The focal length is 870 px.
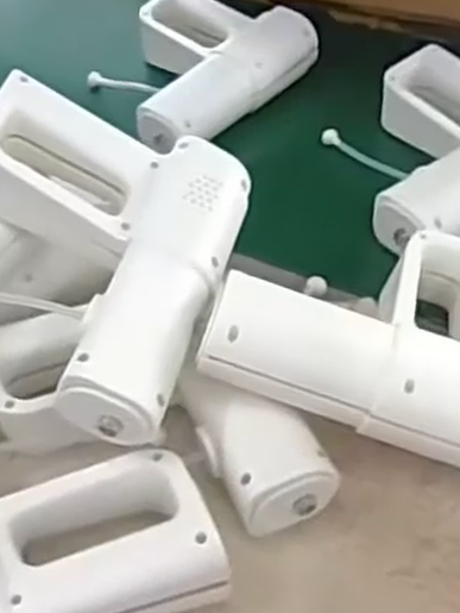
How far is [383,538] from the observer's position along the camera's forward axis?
534 millimetres

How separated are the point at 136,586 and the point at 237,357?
0.137 meters

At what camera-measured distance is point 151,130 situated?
0.793m

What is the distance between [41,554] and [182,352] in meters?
0.149

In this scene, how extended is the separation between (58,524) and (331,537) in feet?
0.542

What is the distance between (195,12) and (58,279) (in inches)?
16.48

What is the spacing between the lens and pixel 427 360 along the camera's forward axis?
0.514m

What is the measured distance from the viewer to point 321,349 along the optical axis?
505mm

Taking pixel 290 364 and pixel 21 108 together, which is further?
pixel 21 108

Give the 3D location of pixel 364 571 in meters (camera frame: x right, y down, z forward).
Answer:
(0.079, 0.157, 0.522)

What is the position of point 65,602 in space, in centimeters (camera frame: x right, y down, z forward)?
(-8.9, 16.0, 46.5)

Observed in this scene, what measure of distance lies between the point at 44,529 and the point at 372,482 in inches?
8.15

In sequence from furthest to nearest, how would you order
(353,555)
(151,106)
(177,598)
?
(151,106) → (353,555) → (177,598)

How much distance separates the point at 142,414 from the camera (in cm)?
47.5

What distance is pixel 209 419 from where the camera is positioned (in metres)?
0.532

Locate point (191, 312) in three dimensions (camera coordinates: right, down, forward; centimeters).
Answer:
(-2.3, 0.4, 52.4)

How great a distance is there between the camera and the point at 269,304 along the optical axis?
51.0cm

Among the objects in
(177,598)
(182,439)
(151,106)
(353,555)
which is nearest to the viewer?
(177,598)

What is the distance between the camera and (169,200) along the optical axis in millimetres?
553

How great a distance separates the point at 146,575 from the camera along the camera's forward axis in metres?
0.471

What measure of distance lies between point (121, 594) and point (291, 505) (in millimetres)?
113

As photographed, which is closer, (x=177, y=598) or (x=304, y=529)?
(x=177, y=598)

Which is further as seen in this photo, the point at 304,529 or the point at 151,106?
the point at 151,106
